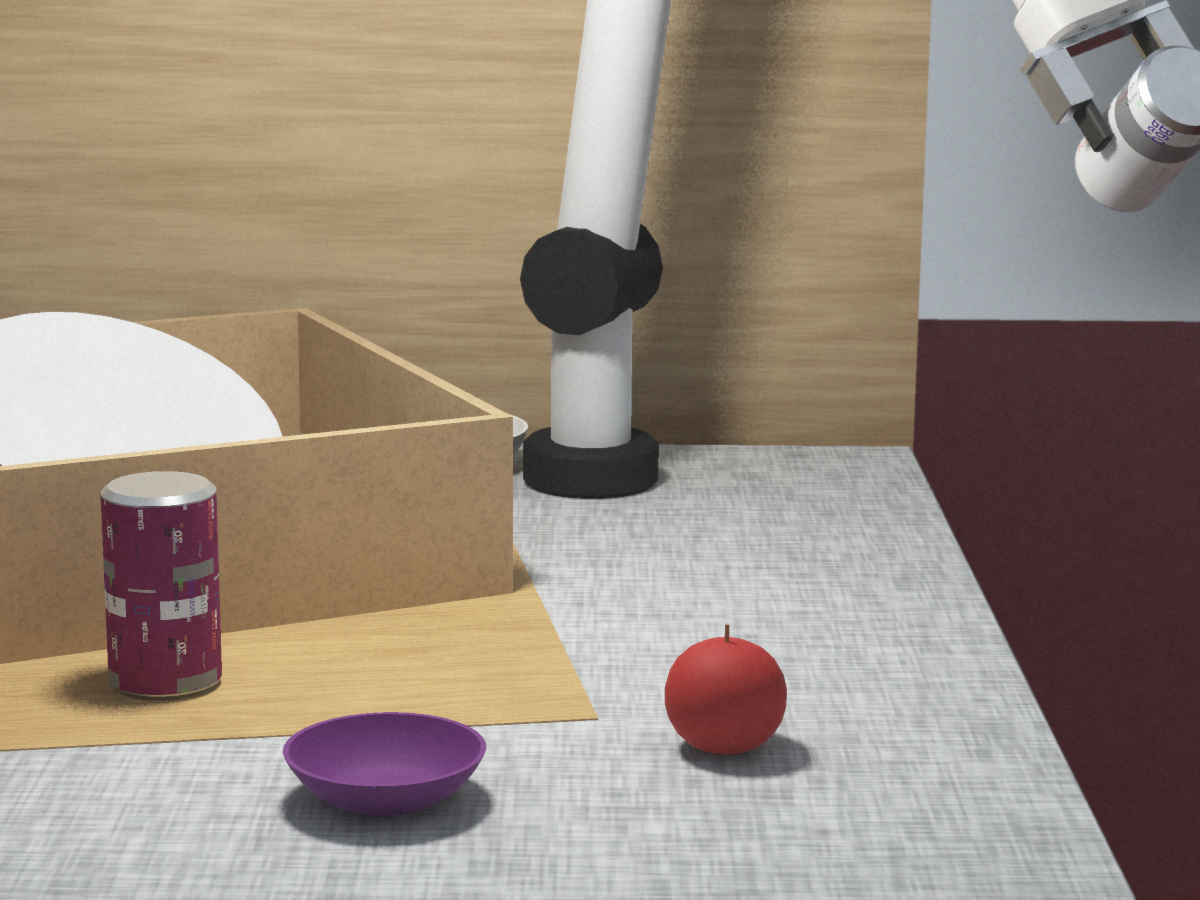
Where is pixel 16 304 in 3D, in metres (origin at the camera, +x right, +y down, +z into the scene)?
(-0.487, -0.121, 2.067)

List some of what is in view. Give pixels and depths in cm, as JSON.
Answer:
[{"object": "bowl", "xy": [384, 760], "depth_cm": 132.9}, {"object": "can", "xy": [161, 585], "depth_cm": 141.3}]

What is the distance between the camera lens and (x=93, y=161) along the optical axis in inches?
80.21

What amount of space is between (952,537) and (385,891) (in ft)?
2.317

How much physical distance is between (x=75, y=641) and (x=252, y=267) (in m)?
0.612

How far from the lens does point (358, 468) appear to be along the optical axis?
1568 mm

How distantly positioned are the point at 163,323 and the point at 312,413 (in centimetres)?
13.5

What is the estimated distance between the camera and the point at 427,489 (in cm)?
159.3

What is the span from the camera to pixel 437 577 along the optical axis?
1610mm

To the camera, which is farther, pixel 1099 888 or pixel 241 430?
pixel 241 430

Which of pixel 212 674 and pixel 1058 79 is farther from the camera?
pixel 1058 79

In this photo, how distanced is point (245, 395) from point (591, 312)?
266 millimetres

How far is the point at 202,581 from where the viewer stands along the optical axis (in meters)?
1.426

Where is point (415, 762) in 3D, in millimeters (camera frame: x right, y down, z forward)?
(-99, 167, 1327)

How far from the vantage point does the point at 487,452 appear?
1.606m

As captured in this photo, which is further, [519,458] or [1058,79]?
[519,458]

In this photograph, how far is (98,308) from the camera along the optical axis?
2.068m

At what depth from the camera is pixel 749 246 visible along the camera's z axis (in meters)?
2.056
